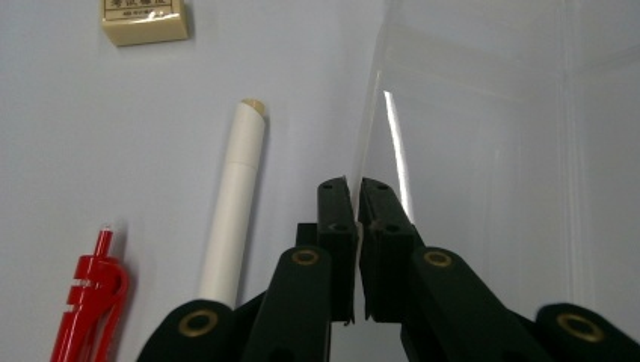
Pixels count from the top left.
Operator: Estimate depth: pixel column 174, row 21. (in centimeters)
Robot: It's about 14.0 centimeters away.
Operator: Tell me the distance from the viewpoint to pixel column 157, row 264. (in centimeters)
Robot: Pixel column 157, row 264 sits about 11.9 centimeters away.
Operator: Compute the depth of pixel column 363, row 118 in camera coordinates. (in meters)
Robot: The depth is 0.144 meters.
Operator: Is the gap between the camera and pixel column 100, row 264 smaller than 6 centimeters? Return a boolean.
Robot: false
